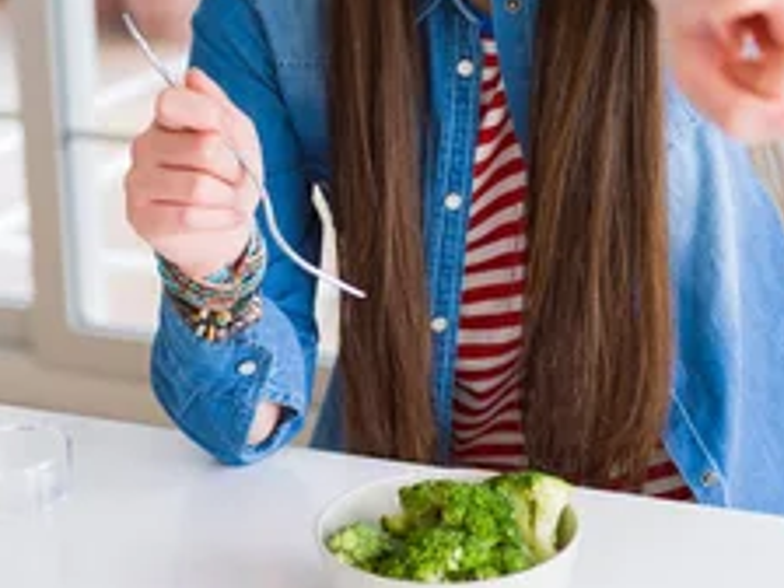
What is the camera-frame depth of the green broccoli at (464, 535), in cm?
108.9
